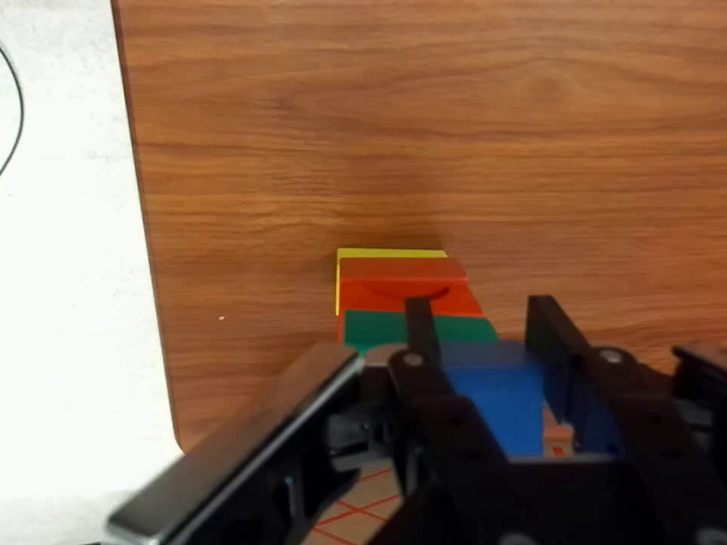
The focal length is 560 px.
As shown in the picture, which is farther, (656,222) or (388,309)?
(656,222)

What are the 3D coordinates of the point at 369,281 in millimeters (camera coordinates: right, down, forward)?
(3, 4, 249)

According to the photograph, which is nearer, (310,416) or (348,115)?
(310,416)

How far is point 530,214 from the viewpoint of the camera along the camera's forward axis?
306 mm

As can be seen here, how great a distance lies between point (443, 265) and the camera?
10.66 inches

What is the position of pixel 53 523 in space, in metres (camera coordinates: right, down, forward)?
(-0.406, 0.330, 0.752)

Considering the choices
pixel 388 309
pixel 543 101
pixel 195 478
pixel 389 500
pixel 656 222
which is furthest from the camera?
pixel 389 500

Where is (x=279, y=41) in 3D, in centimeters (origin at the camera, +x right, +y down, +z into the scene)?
(-4.1, -11.3, 27.4)

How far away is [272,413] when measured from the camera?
111 mm

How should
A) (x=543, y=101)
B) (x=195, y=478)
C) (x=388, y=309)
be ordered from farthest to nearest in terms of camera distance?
(x=543, y=101) > (x=388, y=309) > (x=195, y=478)

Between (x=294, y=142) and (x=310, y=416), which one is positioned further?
(x=294, y=142)

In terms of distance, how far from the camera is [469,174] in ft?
0.978

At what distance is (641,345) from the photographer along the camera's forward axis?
337 millimetres

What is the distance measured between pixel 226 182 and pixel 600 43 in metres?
0.206

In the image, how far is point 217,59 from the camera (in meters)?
0.276

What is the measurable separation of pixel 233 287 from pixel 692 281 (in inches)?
10.62

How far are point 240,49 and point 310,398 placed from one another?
0.214m

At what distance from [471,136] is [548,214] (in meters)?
0.063

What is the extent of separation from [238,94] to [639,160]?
8.51 inches

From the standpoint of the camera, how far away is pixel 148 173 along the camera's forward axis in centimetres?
29.4

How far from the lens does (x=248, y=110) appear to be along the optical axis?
284mm

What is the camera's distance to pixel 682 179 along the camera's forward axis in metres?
0.302

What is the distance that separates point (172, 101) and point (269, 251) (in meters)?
0.090
